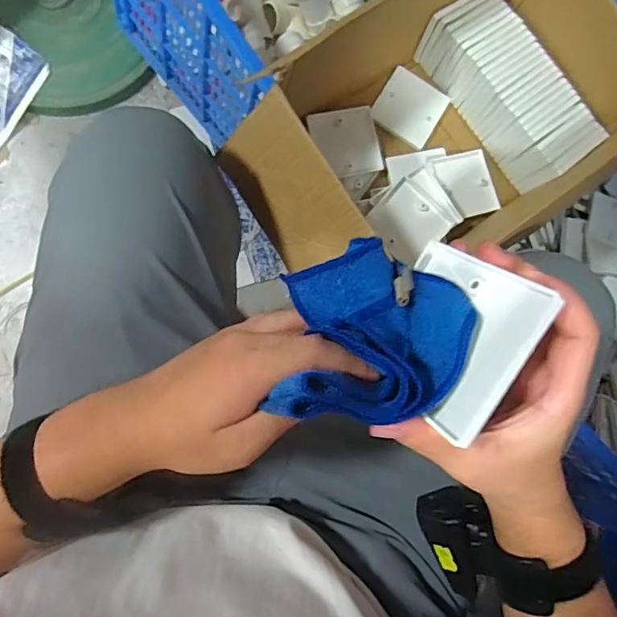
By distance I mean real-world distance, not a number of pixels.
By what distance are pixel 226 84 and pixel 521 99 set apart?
0.44m

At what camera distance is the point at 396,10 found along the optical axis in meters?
0.56

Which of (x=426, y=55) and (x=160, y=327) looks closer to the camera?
(x=160, y=327)

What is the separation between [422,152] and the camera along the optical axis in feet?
2.21

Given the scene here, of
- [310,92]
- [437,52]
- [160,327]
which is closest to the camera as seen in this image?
[160,327]

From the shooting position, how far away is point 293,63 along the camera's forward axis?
19.04 inches

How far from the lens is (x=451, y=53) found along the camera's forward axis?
628mm

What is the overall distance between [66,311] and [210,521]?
18.9cm

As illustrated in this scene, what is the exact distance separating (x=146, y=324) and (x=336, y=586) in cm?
22.8

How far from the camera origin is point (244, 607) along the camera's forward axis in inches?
12.15

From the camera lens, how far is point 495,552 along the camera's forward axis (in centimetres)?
33.2

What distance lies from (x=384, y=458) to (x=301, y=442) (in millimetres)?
66

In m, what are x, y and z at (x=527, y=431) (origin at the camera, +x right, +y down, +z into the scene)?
(0.112, 0.063, 0.273)

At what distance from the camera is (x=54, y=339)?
0.39m

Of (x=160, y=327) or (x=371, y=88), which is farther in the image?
(x=371, y=88)

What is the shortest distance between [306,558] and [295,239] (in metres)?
0.30

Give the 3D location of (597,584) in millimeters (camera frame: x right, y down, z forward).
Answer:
(167, 160, 311)

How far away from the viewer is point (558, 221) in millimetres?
833

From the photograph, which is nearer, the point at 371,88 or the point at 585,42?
the point at 585,42

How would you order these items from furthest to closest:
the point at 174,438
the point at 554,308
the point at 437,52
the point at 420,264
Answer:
the point at 437,52
the point at 420,264
the point at 174,438
the point at 554,308

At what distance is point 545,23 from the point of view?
606mm

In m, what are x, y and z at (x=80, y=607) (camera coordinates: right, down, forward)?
(-0.124, 0.162, 0.277)

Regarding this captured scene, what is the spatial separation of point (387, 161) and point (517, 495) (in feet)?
1.55
